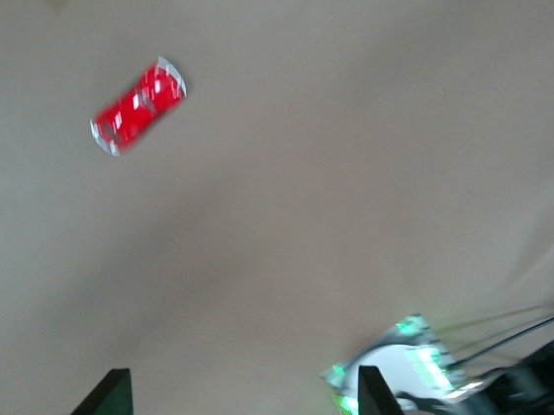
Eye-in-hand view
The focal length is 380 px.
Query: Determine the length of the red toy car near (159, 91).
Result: 4.9 inches
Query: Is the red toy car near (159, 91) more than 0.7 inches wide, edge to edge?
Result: yes
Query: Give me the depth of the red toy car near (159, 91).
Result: 16.9 inches
